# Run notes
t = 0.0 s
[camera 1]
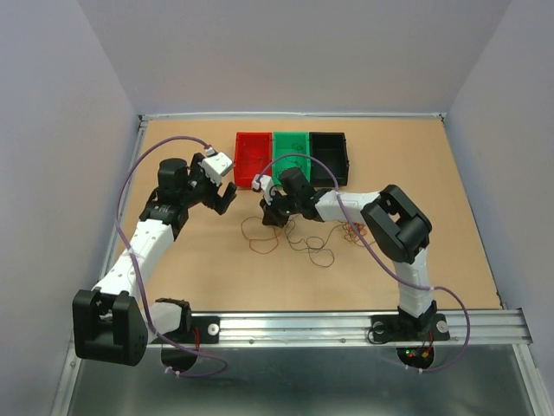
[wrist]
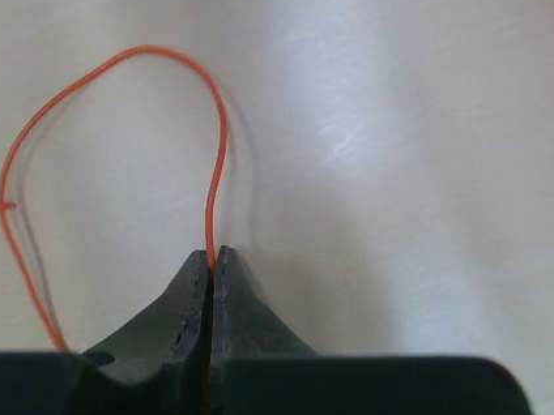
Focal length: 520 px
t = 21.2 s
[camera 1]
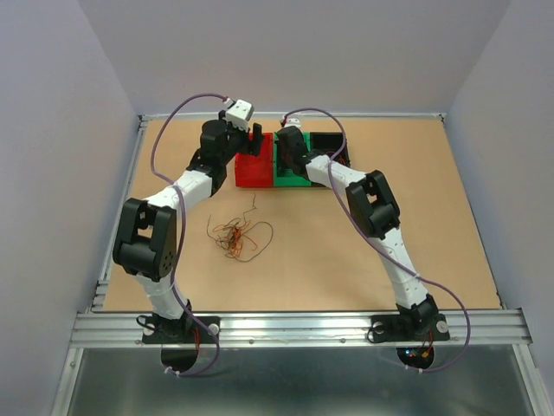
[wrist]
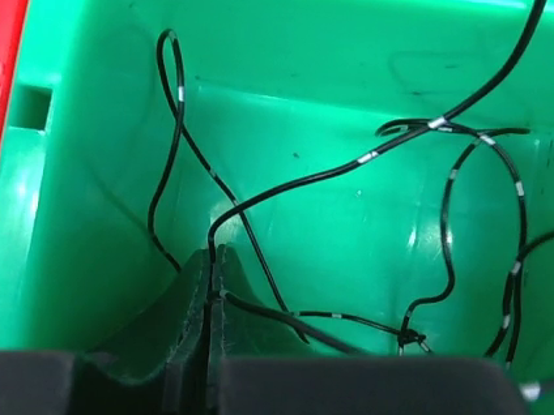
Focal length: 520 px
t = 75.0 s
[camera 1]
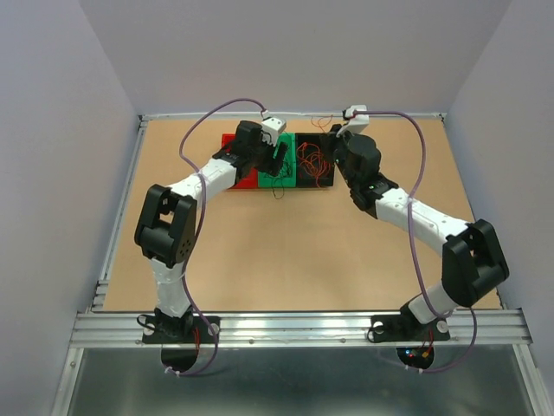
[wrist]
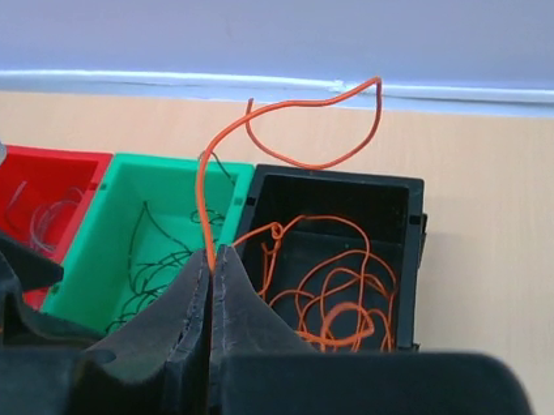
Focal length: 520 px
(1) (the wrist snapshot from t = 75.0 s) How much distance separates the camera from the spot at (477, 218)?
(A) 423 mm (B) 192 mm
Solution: A
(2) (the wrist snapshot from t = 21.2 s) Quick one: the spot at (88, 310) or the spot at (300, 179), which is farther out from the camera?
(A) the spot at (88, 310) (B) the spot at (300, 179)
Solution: B
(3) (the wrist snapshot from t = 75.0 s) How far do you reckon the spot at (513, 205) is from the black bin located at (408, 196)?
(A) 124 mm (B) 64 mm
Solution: A
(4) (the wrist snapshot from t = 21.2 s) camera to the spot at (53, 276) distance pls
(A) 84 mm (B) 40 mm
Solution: A
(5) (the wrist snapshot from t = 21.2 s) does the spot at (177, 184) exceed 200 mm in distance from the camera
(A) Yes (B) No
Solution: B
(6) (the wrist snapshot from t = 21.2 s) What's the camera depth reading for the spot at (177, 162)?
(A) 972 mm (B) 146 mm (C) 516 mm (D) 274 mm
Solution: B
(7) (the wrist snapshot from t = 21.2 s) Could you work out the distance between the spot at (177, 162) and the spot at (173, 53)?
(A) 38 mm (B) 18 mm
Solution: A
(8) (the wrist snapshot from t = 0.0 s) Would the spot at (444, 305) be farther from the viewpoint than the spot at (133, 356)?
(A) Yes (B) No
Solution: A
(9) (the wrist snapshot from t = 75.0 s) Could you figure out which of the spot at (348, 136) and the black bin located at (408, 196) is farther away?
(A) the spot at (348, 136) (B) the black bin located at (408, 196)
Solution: A
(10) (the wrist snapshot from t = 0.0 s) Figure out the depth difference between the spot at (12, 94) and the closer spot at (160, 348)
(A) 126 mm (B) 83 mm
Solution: B
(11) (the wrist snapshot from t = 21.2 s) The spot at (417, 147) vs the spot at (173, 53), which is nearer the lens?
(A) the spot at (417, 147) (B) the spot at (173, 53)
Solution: B
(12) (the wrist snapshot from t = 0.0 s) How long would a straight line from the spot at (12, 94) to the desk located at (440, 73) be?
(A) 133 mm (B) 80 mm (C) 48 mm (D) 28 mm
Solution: A
